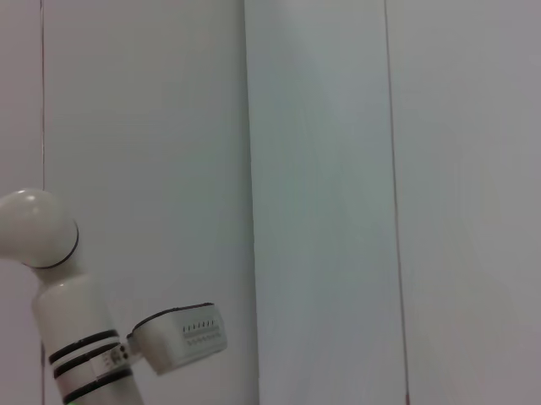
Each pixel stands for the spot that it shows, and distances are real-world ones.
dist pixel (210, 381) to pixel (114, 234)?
32.2 centimeters

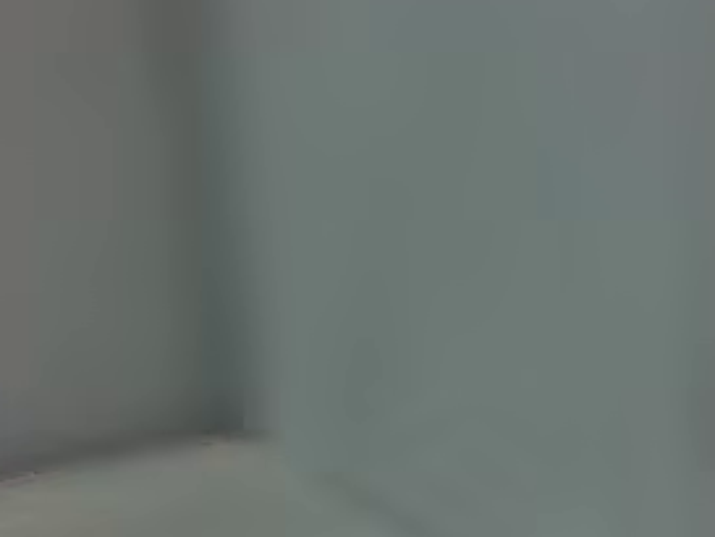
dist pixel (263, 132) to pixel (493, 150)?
19.3 centimeters

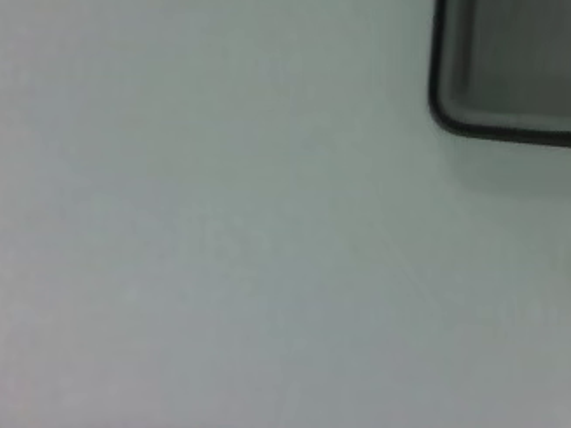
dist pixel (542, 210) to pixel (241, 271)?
6.4 centimeters

